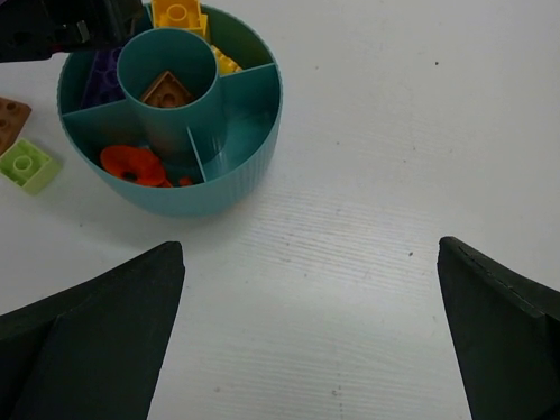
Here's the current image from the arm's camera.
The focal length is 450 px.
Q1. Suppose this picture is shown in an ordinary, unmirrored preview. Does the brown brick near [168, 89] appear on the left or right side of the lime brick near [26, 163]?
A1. Right.

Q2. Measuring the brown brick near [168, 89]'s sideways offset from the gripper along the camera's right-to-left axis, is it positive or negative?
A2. Positive.

